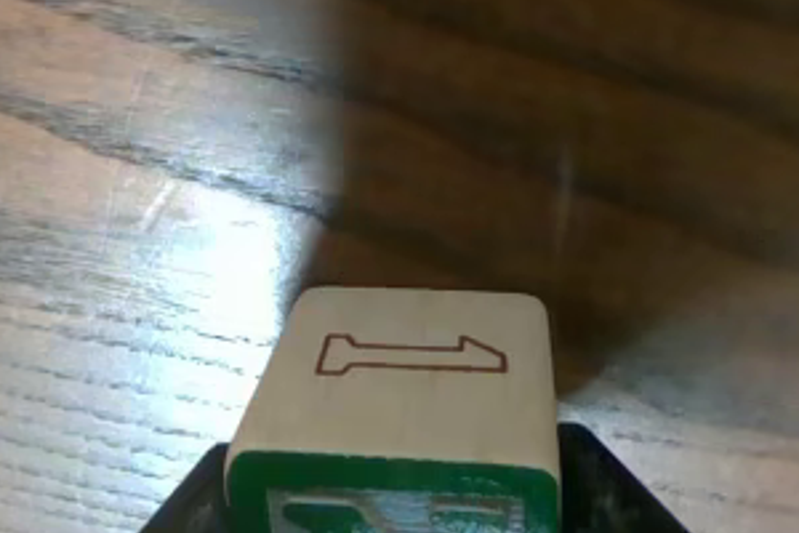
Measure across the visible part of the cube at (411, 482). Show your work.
True size: about 3.0 cm
Edge pixels: (227, 482), (557, 482)
Apparent size = 557 - 227 = 330 px
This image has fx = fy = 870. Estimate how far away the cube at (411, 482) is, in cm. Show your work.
Distance = focal length * true size / apparent size = 870 * 3.0 / 330 = 7.9 cm
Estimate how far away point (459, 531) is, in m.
0.079
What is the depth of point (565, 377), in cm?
10.4
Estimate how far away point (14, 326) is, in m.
0.112
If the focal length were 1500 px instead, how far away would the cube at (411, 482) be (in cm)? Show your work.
Distance = focal length * true size / apparent size = 1500 * 3.0 / 330 = 13.6 cm
